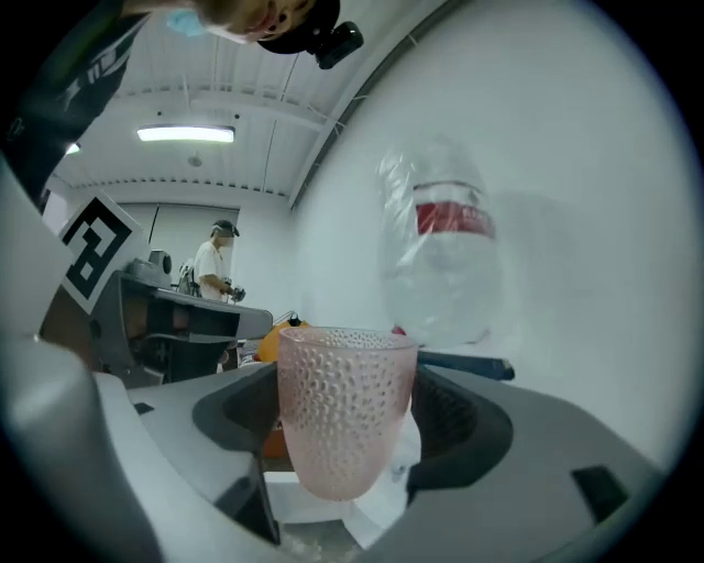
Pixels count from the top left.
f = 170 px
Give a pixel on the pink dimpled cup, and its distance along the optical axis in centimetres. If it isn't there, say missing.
(x=342, y=409), 6 centimeters
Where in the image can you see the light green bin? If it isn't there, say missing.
missing
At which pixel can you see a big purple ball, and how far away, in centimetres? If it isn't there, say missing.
missing
